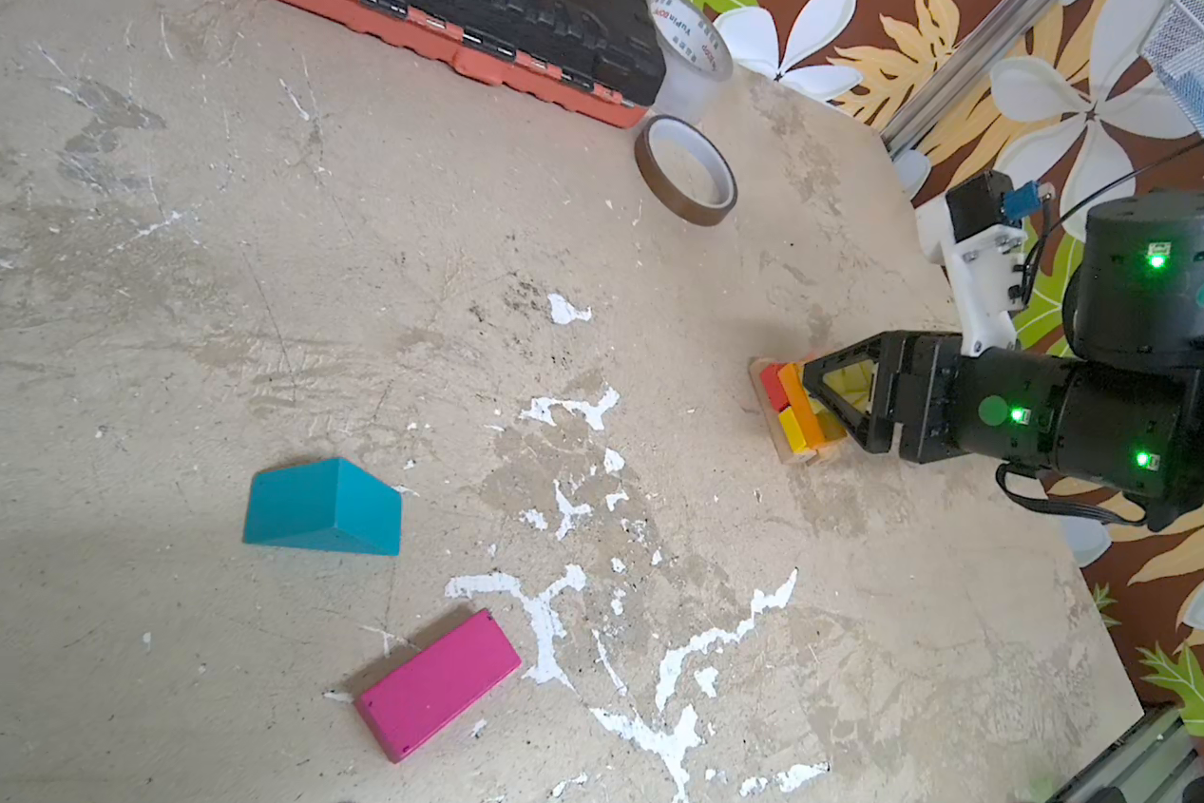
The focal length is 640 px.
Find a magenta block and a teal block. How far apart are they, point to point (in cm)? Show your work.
Magenta block: pixel (437, 685), depth ~ 26.2 cm
Teal block: pixel (323, 506), depth ~ 25.4 cm
Offset across the image ~ 8.1 cm
Depth offset = 26.2 - 25.4 = 0.8 cm
Total distance = sqrt(offset across the image**2 + depth offset**2) = sqrt(8.1**2 + 0.8**2) = 8.1 cm
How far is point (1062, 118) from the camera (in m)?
0.738
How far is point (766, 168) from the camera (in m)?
0.619
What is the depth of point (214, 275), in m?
0.289
